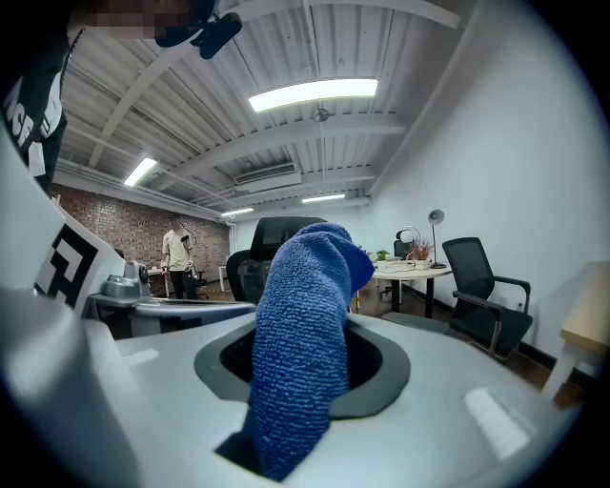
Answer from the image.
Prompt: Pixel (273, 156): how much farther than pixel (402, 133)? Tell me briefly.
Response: About 107 centimeters further away.

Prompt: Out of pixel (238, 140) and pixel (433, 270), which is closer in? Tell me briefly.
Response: Pixel (433, 270) is in front.

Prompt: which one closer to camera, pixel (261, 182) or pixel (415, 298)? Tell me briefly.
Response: It looks like pixel (415, 298) is nearer.

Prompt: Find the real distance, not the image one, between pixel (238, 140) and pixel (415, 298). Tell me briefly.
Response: Around 407 centimeters.

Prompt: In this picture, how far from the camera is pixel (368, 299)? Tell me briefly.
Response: The depth is 236 centimeters.

